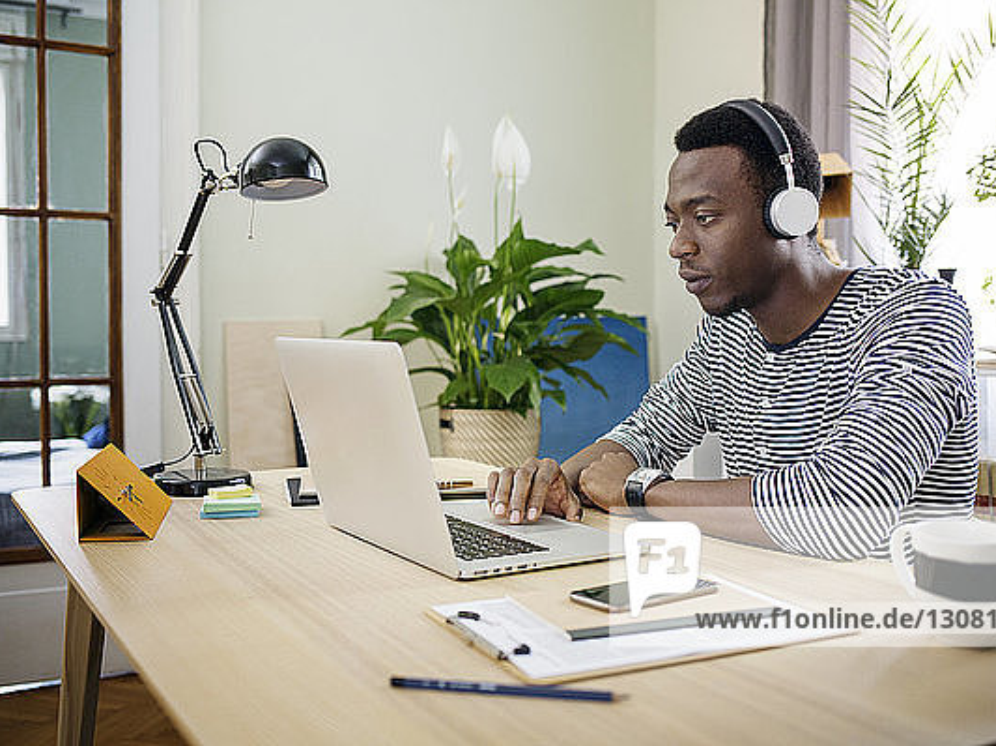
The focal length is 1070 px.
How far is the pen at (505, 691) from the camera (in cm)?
77.3
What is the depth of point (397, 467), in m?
1.211
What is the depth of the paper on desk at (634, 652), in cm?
87.1
